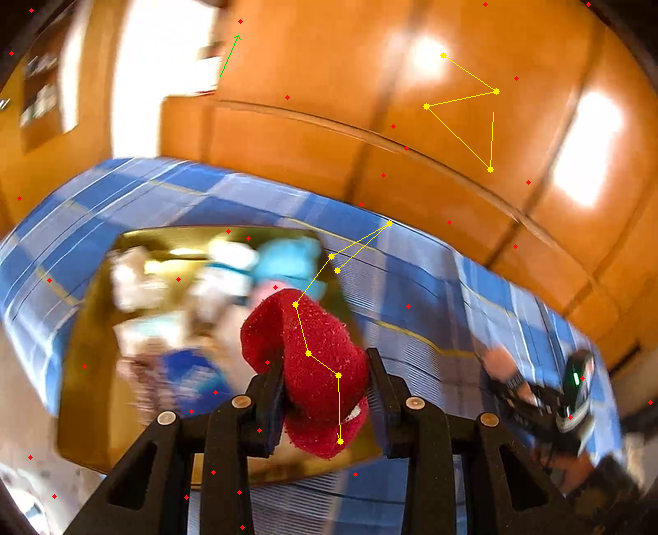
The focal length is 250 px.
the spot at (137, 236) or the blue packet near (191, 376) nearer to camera the blue packet near (191, 376)
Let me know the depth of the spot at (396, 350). 10.9 inches
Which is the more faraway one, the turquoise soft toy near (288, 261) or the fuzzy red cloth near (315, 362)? the turquoise soft toy
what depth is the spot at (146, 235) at 10.1 inches
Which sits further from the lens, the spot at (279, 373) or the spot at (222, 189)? the spot at (222, 189)
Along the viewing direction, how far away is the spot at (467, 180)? 16.9 inches
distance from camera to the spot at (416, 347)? 11.4 inches
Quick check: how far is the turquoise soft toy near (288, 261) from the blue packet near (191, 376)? 5.8 inches
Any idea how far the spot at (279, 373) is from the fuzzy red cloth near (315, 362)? 0.6 inches
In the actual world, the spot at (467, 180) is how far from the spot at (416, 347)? 14.7 inches
